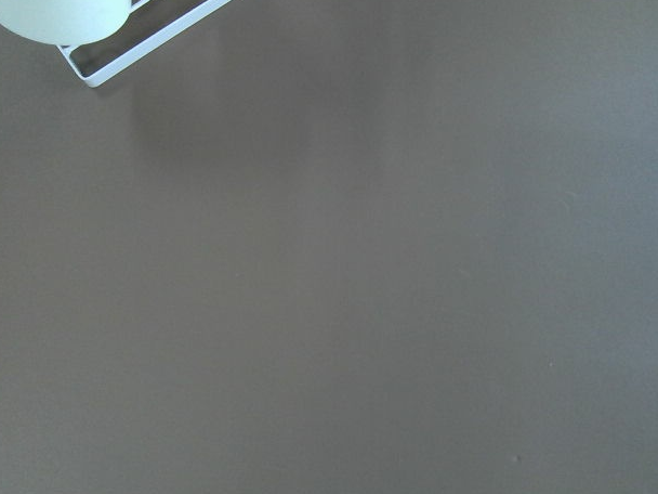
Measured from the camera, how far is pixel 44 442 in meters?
0.34

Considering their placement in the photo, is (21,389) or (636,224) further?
(636,224)

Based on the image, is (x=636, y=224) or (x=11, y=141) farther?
(x=636, y=224)

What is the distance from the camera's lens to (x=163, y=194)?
1.163ft

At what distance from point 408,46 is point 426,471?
311mm

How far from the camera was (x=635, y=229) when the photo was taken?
1.257 ft

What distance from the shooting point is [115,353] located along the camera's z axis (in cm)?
34.7

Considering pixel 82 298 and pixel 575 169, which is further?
pixel 575 169

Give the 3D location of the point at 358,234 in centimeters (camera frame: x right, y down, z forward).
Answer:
(2.1, -0.9, 36.3)

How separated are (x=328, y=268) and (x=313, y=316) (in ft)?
0.12

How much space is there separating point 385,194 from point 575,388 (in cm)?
20.1

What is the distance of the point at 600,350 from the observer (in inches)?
14.78

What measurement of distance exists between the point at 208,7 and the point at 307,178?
0.14 m

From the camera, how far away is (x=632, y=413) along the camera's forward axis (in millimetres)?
375

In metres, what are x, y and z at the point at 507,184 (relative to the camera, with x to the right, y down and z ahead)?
(0.133, -0.046, 0.375)

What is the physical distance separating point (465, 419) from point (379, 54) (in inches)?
10.80

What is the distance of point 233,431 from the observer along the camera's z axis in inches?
13.78

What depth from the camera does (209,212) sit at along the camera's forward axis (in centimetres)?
35.6

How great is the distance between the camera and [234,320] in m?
0.35

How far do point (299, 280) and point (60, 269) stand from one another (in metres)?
0.16

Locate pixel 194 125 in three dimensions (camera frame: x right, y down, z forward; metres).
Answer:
(-0.096, -0.087, 0.359)
